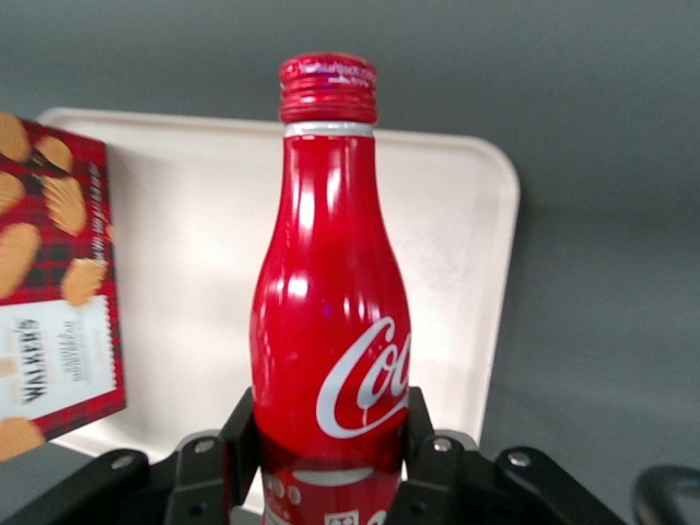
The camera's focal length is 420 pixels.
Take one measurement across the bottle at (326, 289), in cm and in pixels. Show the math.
Real size ≈ 4.1 cm
Edges: (256, 289), (404, 289)
Size in the image = 404 - 256 = 148 px
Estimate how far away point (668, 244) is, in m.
0.237
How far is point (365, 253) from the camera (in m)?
0.109
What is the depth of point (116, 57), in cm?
32.6
